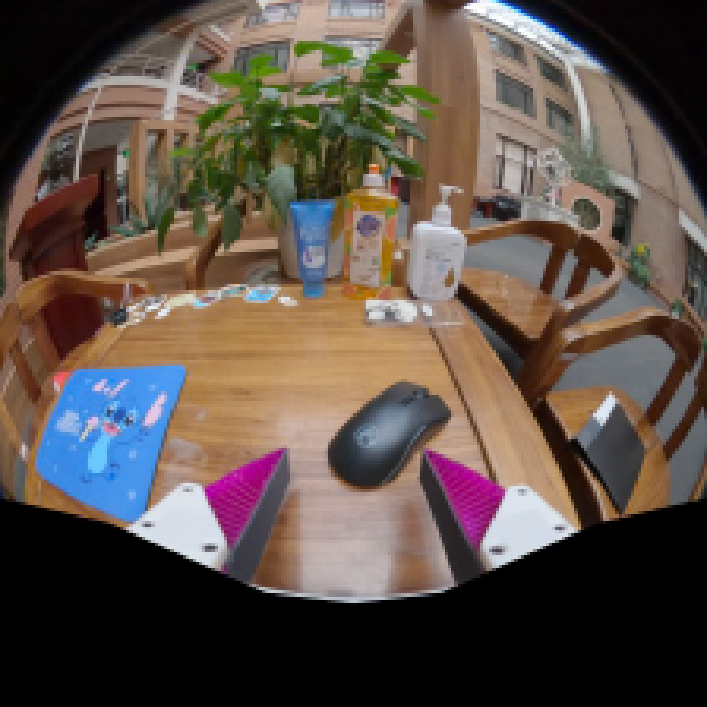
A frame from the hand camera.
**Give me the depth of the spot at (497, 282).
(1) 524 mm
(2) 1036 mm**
2

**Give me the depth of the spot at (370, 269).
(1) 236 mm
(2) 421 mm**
2

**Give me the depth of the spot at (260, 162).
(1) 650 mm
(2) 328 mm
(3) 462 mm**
1

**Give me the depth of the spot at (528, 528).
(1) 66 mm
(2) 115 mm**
1

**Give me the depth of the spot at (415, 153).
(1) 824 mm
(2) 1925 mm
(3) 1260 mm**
3

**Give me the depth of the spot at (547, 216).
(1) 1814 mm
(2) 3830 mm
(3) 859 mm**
2

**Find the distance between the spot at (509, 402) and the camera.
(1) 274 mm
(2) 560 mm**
1

